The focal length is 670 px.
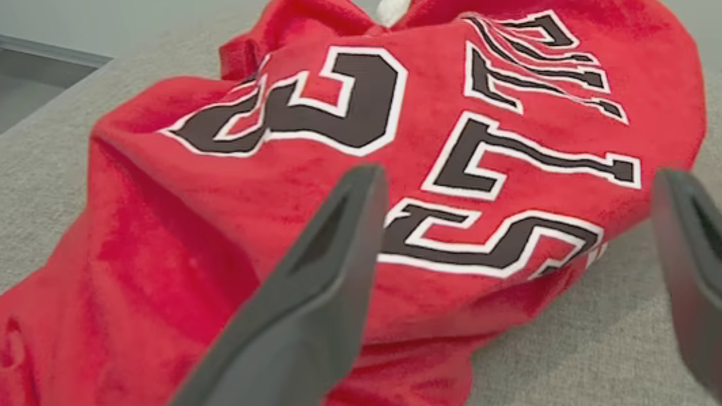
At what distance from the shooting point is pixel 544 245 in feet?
0.59

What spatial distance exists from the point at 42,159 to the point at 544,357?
0.798 ft

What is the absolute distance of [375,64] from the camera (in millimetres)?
210

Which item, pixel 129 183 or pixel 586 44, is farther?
pixel 586 44

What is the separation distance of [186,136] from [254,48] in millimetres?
63

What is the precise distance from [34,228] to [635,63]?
0.24 meters

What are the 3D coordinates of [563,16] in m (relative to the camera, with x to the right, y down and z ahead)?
(0.086, -0.079, 0.266)

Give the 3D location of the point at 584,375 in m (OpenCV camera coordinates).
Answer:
(0.073, 0.057, 0.210)

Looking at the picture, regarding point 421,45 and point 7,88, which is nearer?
point 421,45

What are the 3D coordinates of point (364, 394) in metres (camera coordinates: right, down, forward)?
(0.002, 0.052, 0.188)

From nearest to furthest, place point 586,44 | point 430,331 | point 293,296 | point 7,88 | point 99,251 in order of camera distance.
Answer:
point 293,296, point 430,331, point 99,251, point 586,44, point 7,88

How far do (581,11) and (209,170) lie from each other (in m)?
0.17

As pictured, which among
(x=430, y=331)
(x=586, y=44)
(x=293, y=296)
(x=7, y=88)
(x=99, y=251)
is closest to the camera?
(x=293, y=296)

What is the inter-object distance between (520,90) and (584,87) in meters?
0.03

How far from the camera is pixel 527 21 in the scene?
0.27m

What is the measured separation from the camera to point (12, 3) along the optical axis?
3.297 ft

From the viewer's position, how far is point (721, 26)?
0.64 m

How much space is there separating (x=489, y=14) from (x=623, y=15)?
5.7cm

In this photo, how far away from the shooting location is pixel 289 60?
0.724ft

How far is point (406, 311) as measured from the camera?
171mm

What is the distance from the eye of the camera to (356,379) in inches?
7.41

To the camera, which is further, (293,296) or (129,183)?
(129,183)

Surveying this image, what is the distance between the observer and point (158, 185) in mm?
206
